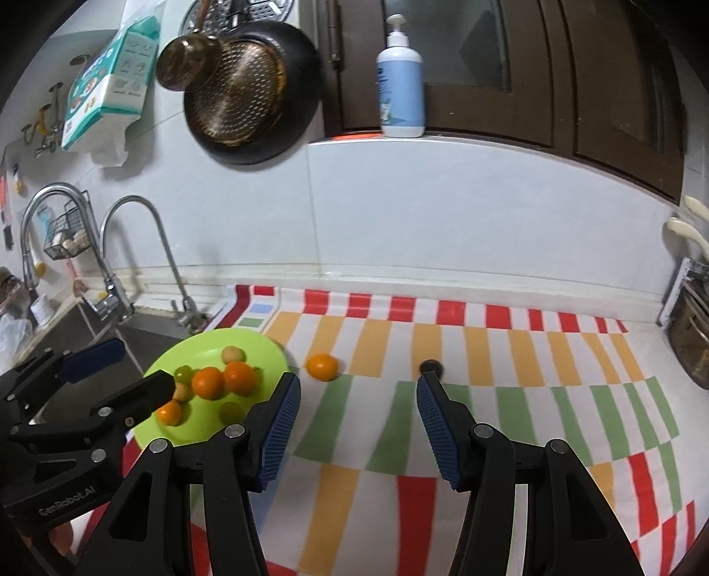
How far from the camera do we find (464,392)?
0.28 m

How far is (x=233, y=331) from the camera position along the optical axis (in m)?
0.36

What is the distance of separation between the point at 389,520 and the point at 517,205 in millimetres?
394

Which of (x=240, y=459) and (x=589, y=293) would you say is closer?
(x=240, y=459)

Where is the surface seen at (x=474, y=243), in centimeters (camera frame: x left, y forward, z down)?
(-16.4, 35.8, -8.8)

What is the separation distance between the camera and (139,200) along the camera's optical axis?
0.875 feet

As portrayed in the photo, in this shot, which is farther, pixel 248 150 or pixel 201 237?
pixel 201 237

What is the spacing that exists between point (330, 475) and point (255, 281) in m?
0.34

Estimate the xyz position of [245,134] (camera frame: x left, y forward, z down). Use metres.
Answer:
(0.147, 0.283, -0.221)

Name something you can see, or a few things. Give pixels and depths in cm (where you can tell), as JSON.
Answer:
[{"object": "green fruit", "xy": [231, 410], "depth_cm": 24.5}, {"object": "pale fruit", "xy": [232, 353], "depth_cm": 31.7}, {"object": "lime-green plate", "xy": [265, 355], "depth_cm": 32.5}, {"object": "striped cloth", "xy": [510, 398], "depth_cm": 26.4}, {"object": "small dark fruit", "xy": [430, 366]}]

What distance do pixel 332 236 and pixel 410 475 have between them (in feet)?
1.07

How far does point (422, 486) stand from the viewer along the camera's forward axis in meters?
0.20

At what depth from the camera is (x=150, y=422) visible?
0.760 ft

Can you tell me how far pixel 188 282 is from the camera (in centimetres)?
48.3

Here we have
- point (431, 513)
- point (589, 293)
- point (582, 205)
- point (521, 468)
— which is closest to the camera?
point (521, 468)

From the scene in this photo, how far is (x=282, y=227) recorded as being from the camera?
0.40 metres

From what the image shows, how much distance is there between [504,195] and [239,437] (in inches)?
15.01

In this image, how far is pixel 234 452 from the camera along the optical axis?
0.07m
